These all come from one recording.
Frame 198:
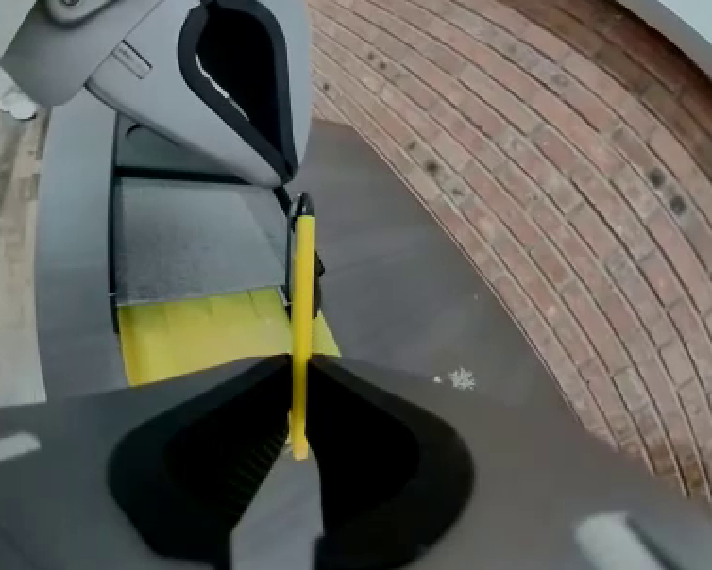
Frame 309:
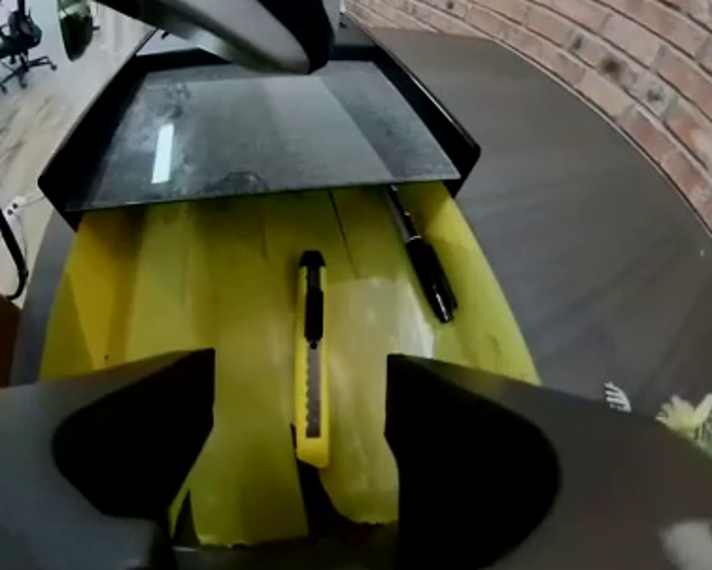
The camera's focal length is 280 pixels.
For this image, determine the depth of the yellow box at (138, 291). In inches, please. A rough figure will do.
It's about 5 inches away.

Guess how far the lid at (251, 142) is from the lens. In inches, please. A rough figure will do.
Close to 5 inches.

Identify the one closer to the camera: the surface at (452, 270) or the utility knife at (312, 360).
The utility knife at (312, 360), it seems.

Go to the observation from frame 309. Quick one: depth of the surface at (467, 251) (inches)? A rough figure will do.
Close to 6 inches.

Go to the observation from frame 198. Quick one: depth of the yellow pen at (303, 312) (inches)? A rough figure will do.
That's 5 inches.

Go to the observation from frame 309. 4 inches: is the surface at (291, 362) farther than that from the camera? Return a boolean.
True

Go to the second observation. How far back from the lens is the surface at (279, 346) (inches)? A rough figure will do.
Roughly 6 inches.

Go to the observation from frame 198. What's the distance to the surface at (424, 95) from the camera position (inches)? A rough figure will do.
Estimated at 27 inches.

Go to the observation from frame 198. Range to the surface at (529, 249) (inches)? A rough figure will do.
Close to 25 inches.

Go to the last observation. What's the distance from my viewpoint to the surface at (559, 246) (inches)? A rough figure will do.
Around 9 inches.

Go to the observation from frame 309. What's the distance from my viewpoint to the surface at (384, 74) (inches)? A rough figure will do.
It's 7 inches away.

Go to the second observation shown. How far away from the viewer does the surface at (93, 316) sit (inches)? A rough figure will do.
Its depth is about 4 inches.

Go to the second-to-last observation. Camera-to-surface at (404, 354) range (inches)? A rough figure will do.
17 inches, roughly.

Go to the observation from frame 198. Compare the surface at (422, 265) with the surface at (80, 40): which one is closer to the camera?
It's the surface at (80, 40).

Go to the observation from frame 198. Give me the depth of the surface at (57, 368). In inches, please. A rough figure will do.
About 7 inches.

